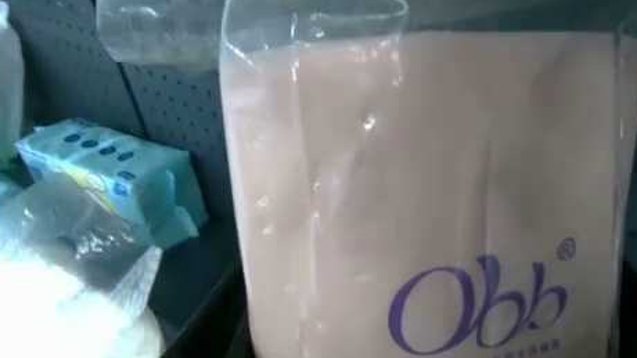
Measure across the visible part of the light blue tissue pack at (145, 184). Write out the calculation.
Actual size ~ 23.8 cm
Opposite edges: (42, 127), (207, 219)
Size in the image = sqrt((207 - 42)**2 + (219 - 127)**2) = 189 px
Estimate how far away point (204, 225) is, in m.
0.606
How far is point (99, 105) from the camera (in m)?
0.626
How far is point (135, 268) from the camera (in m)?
0.252
